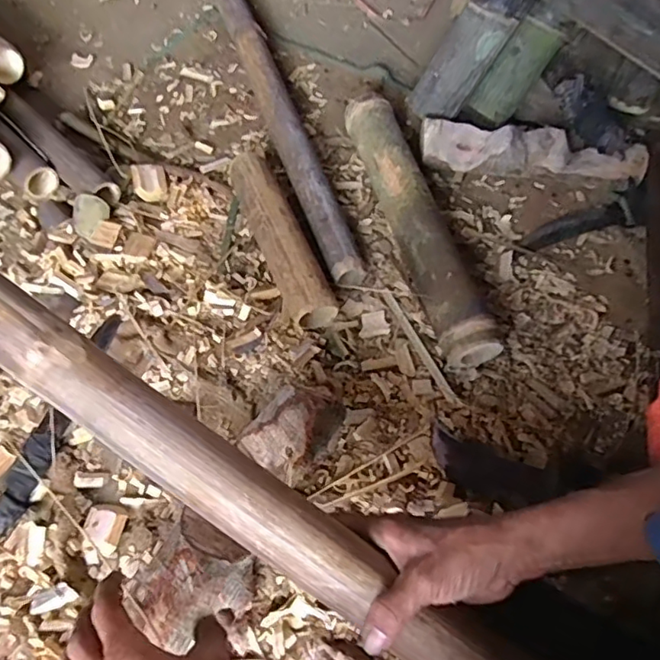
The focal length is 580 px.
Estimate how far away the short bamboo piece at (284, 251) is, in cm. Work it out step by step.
Endpoints: (242, 153), (320, 329)
True size ≈ 24.7 cm
Size in the image = √((320 - 242)² + (329 - 153)²) = 193 px
Distance = focal length · true size / size in the image = 580 · 24.7 / 193 = 74.2 cm
